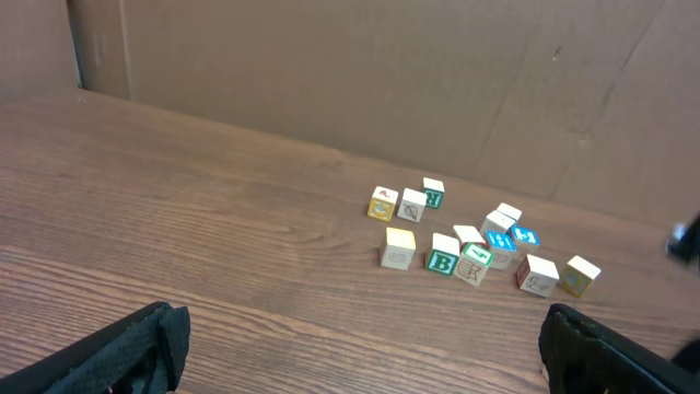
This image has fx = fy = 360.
Should a gripper that must stay clear of the white cube located at [413, 198] avoid moving right from the yellow cube located at [580, 273], as seen by the camera? no
Assuming the lens faces south, is the yellow cube located at [580, 273] west or east of the white cube located at [413, 198]? west
Ranking the objects by how close they appear to the image's bottom edge, closest first, does the white cube located at [413, 198] rank above the yellow cube located at [580, 273]? no
